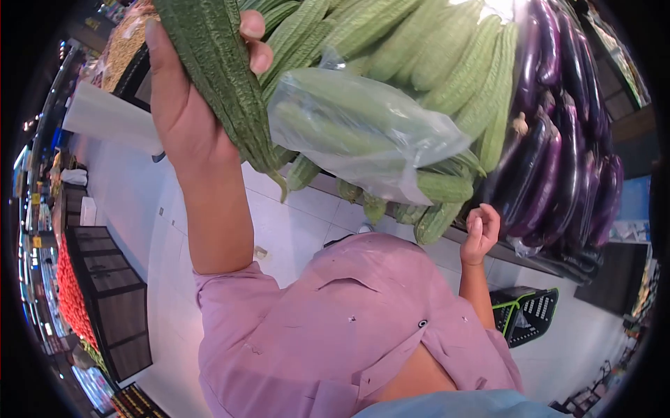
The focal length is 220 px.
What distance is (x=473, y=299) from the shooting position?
345 millimetres

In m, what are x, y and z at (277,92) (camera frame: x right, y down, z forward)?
(-0.095, -0.180, 0.279)

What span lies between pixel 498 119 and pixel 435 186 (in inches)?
7.46

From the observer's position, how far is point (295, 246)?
139.8 cm

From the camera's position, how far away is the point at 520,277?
1.120 meters

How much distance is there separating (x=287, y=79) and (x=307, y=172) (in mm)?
176

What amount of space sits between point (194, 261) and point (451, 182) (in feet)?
1.211

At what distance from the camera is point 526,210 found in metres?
0.309

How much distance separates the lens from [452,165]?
0.294 m

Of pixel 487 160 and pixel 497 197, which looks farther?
pixel 497 197

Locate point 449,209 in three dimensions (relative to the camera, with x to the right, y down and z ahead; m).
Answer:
(0.202, -0.004, 0.361)

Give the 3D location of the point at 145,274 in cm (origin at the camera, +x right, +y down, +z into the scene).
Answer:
(-206.5, 67.2, 148.5)

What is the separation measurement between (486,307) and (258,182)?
4.541 feet

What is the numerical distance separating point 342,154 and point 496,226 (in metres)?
0.288

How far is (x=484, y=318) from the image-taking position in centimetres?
32.8

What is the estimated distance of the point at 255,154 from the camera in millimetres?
133

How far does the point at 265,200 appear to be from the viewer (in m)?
1.372

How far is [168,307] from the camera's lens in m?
1.480

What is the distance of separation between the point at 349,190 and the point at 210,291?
28.0 cm
